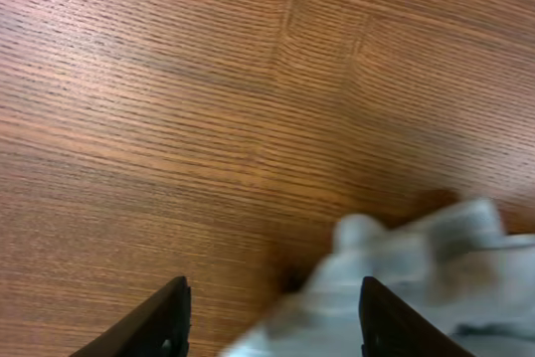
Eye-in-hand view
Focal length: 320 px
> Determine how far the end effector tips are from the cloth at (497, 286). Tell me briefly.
Estimated at 15 cm.
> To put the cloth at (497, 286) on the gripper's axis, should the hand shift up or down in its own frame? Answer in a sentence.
Move the gripper down.
